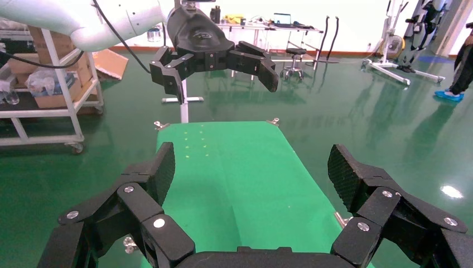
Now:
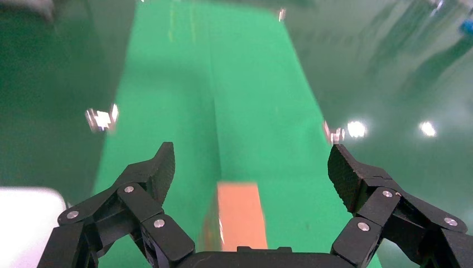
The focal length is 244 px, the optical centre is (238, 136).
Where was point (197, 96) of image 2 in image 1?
[218, 205]
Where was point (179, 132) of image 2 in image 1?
[206, 242]
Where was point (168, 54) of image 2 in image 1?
[188, 171]
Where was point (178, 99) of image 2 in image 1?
[201, 211]
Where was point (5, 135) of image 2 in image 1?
out of view
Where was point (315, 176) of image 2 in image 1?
hidden
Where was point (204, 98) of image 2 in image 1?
[224, 206]
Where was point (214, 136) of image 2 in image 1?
[238, 241]
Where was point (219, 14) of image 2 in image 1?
[225, 129]
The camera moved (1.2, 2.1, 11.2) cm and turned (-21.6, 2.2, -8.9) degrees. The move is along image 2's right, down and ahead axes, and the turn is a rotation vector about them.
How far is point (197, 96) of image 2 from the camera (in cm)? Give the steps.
Match in image 1: (218, 205)
Lens distortion: small
Corrected for the turn = (218, 205) rotated by (21.6, -2.2, 8.9) degrees = (206, 107)
Disparity in y = 107 − 96 = 11 px
Pixels from centre = 107 − 136 = -29 px
Depth = (focal length × move down − pixels from centre × move ahead) / disparity = (244 × 2.1 − (-29) × 11.2) / 11 = (512.4 − (-324.8)) / 11 = 837.2 / 11 = 76.1 cm
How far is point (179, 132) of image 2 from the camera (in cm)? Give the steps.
Match in image 1: (206, 242)
Lens distortion: small
Corrected for the turn = (206, 242) rotated by (21.6, -2.2, 8.9) degrees = (191, 138)
Disparity in x = 191 − 179 = 12 px
Pixels from centre = 191 − 238 = -47 px
Depth = (focal length × move right − pixels from centre × move ahead) / disparity = (244 × 1.2 − (-47) × 11.2) / 12 = (292.8 − (-526.4)) / 12 = 819.2 / 12 = 68.3 cm
